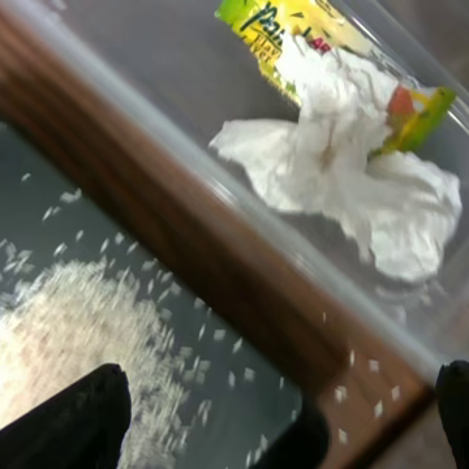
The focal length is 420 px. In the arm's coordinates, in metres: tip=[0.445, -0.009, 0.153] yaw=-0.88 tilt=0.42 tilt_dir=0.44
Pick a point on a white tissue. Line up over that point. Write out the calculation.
White tissue: pixel (388, 197)
Going straight down, the gripper lands at: (249, 279)
Offset right in the image ≈ 0.071 m
Offset up in the image ≈ 0.048 m
Image right, in the arm's axes = (cos(yaw), sin(yaw)) = (cos(-0.88), sin(-0.88)) = (0.637, -0.771)
Image up, in the arm's axes = (-sin(yaw), cos(yaw)) = (0.771, 0.637)
Move = offset right * image right + offset up * image up = 0.071 * (0.637, -0.771) + 0.048 * (0.771, 0.637) = (0.082, -0.024) m
Goal = tip + move = (0.445, -0.009) + (0.082, -0.024) = (0.527, -0.033) m
Length of the move = sqrt(0.082^2 + (-0.024)^2) = 0.085 m
Lined up before the move (within 0.02 m)? 0.085 >= 0.02, so no
